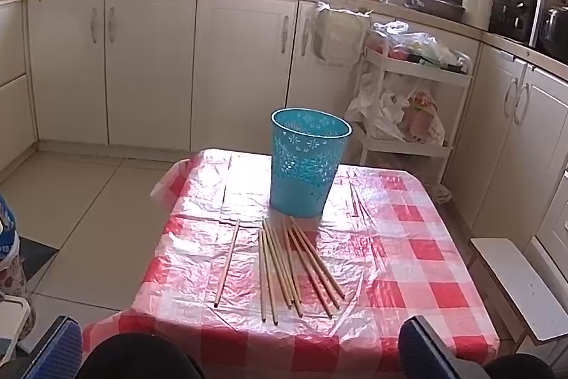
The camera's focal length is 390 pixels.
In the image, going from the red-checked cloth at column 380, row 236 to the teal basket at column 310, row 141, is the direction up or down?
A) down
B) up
B
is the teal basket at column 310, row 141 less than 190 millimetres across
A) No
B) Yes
B
